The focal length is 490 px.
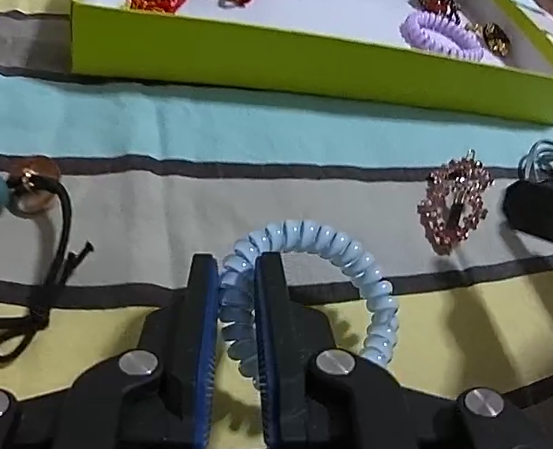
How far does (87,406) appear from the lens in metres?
0.066

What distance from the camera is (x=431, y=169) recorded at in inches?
8.03

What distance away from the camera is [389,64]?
202mm

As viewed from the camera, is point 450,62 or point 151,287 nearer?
point 151,287

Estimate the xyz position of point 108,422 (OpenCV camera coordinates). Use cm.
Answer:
(-2.3, 3.0, 6.3)

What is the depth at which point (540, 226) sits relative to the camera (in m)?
0.151

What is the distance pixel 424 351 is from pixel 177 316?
9.2 centimetres

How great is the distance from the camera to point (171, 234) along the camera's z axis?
15.3 centimetres

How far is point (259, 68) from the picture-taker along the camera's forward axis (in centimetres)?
19.5

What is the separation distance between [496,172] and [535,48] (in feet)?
0.406

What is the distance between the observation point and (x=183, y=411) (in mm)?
71

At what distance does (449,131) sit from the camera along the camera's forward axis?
22.4cm

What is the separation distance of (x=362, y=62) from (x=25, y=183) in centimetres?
14.4

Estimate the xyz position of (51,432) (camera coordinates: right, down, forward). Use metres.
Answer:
(-0.033, 0.033, 0.064)

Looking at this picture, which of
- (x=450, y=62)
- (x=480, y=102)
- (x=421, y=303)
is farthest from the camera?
(x=480, y=102)

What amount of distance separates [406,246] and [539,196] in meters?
0.052

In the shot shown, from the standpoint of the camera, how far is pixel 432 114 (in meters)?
0.229

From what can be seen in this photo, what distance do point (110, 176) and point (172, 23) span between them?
0.064 meters

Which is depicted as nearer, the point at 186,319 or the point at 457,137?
the point at 186,319

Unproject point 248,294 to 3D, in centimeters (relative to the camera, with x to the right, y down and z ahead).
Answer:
(-0.7, 1.7, 11.8)

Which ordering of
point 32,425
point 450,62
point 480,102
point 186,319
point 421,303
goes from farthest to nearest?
point 480,102, point 450,62, point 421,303, point 186,319, point 32,425

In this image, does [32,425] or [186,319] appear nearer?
[32,425]
